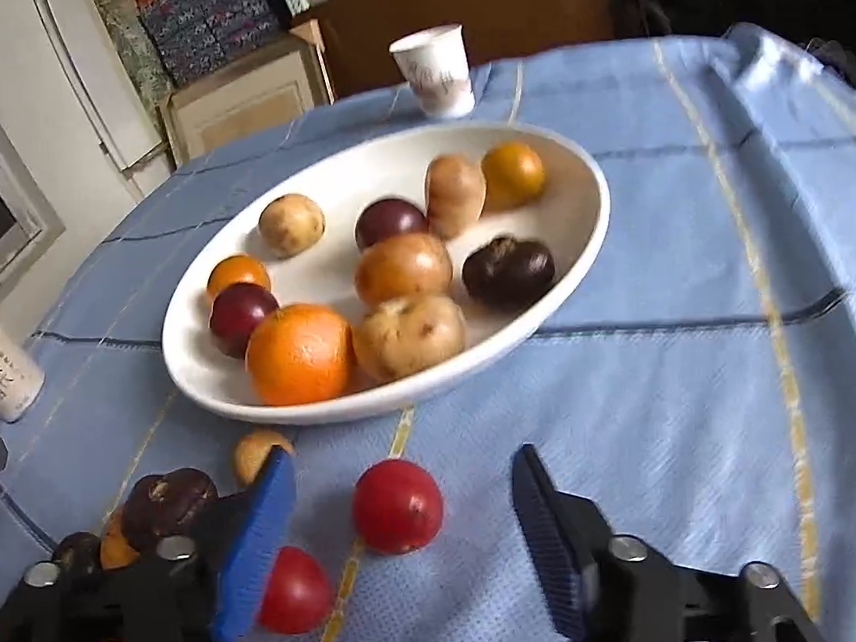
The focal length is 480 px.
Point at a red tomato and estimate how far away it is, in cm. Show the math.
Location: (399, 508)
Edges: (352, 507), (443, 507)
Span in the image = 443 − 352 = 91 px
True span ≈ 3.0 cm
Distance = focal length × true span / span in the image = 480 × 3.0 / 91 = 15.8 cm
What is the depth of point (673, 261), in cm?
20.9
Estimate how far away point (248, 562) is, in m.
0.079
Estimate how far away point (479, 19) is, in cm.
103.6
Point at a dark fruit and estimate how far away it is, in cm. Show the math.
Location: (243, 303)
Edges: (218, 345), (258, 285)
Span in the image = √((258 − 218)² + (345 − 285)²) = 72 px
True span ≈ 3.7 cm
Distance = focal length × true span / span in the image = 480 × 3.7 / 72 = 24.7 cm
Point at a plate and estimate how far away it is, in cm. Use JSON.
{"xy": [567, 218], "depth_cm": 23.5}
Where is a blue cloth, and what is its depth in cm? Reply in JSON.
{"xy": [784, 363], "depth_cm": 14.9}
